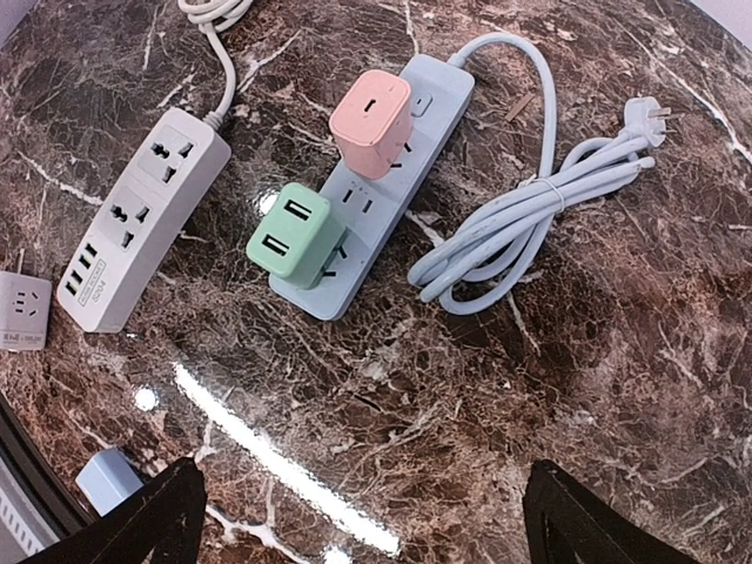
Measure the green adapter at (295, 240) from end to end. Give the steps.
Actual size ≈ 3.9 cm
Edges: (276, 275), (321, 197)
Size in pixels = √((321 − 276)² + (275 − 197)²) = 90 px
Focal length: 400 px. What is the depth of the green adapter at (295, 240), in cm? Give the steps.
Depth = focal length × actual size / size in pixels = 400 × 3.9 / 90 = 17.3 cm
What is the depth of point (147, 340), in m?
0.248
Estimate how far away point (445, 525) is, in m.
0.211
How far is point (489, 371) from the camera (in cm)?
22.2
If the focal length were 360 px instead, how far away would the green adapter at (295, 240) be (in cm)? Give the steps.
Depth = focal length × actual size / size in pixels = 360 × 3.9 / 90 = 15.6 cm
